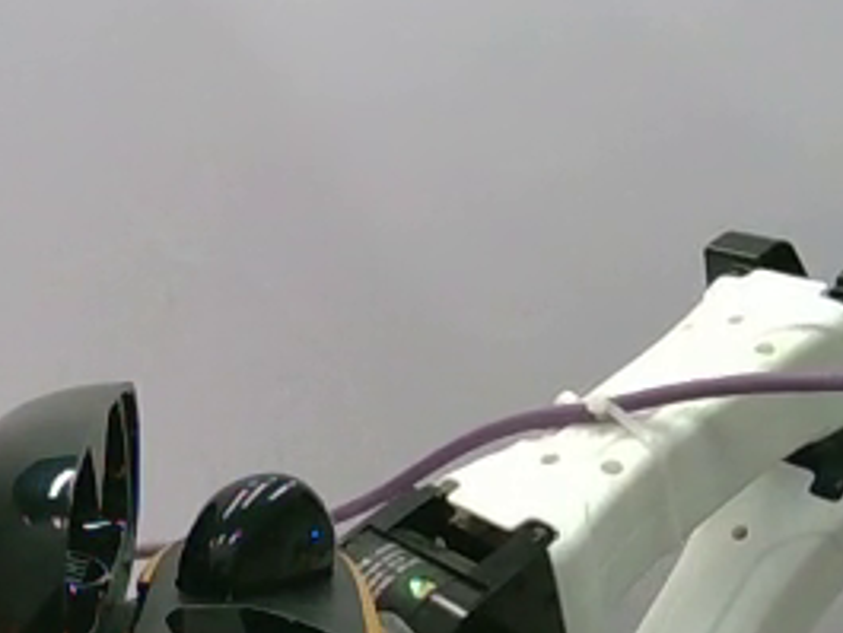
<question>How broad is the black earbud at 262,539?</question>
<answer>1.6 cm</answer>
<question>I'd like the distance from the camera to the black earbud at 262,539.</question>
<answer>13.0 cm</answer>
